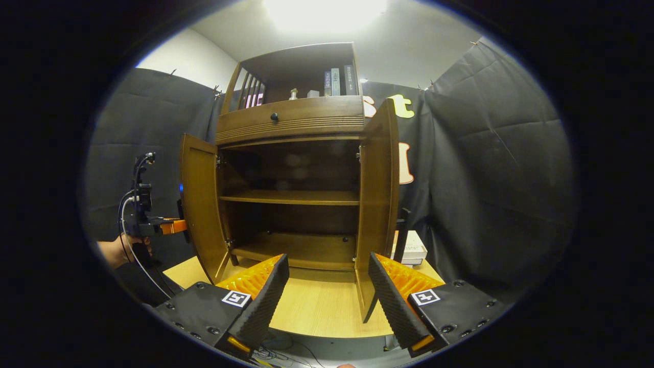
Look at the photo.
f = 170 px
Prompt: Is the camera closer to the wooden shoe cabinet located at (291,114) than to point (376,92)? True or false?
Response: true

